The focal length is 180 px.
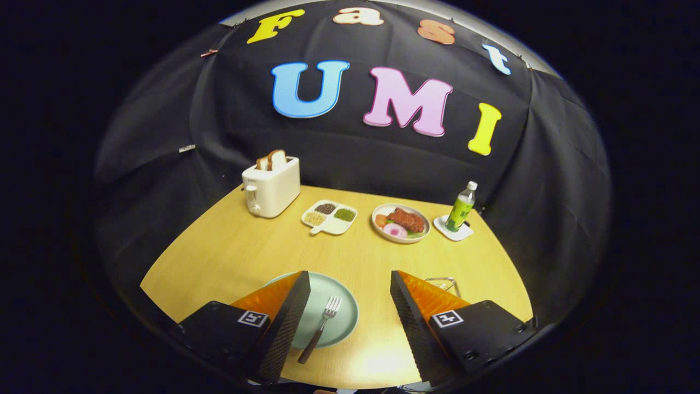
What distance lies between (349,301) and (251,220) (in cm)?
43.6

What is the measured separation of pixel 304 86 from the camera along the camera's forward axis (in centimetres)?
55.7

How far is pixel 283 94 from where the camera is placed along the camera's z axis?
0.572m

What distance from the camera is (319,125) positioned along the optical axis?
67.0 centimetres

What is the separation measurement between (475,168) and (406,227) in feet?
1.922

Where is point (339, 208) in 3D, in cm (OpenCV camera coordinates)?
(-5.6, 1.6, 64.6)

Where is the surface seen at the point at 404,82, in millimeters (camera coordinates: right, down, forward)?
(204, -567, 547)

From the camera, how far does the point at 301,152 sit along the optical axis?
0.740m

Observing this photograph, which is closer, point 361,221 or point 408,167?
point 361,221

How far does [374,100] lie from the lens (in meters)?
0.604

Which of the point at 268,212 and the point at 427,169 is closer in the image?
the point at 268,212

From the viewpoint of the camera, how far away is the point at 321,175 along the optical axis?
80.7cm

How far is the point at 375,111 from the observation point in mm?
634

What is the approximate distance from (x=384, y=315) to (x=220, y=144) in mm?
1050

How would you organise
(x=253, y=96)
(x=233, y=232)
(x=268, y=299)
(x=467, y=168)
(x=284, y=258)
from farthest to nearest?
(x=467, y=168)
(x=253, y=96)
(x=233, y=232)
(x=284, y=258)
(x=268, y=299)

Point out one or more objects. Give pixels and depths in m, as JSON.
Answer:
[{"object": "desk", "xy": [229, 257], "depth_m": 0.369}, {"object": "pale green plate", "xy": [339, 323], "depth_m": 0.264}]

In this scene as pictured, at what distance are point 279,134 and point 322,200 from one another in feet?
1.286

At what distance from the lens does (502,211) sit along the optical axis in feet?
2.584
